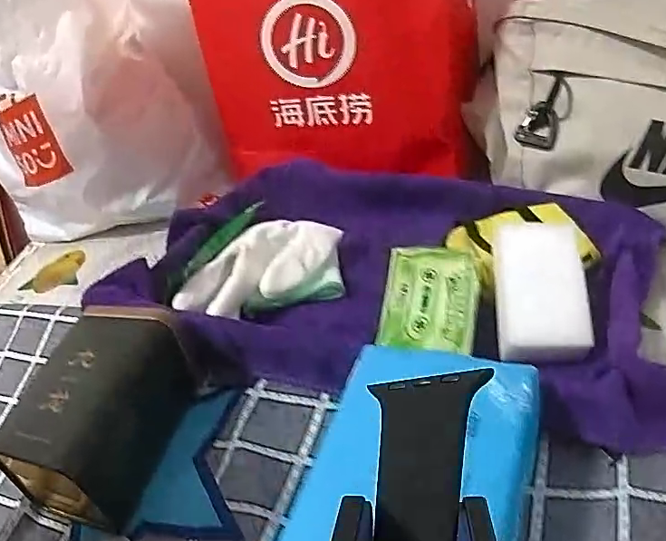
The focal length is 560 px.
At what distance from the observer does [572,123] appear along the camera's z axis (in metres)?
0.39

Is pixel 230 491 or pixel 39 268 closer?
pixel 230 491

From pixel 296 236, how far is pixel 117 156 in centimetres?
21.3

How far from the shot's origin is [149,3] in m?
0.60

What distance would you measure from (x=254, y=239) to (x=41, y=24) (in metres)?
0.29

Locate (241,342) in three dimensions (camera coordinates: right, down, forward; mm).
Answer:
(-55, 41, 328)

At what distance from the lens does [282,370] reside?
12.94 inches

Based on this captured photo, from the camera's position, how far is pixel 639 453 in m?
0.24

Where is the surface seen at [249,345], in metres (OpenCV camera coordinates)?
(-0.050, 0.043, 0.327)

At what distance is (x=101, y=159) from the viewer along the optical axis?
48.8 centimetres

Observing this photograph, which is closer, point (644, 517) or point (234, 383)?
point (644, 517)

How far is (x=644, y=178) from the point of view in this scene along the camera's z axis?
1.223 feet

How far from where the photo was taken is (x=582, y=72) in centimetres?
37.9

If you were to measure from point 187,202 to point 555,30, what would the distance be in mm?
370

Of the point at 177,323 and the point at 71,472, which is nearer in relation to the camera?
the point at 71,472

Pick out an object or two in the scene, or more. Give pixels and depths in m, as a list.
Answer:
- dark green tin [94,426]: 0.260 m
- green tissue pack [430,296]: 0.315 m
- blue tissue box [492,409]: 0.222 m
- white sponge [538,291]: 0.300 m
- purple towel [583,372]: 0.265 m
- red paper bag [337,36]: 0.428 m

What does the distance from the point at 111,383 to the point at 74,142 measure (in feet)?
0.95

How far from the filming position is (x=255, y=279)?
38.1cm
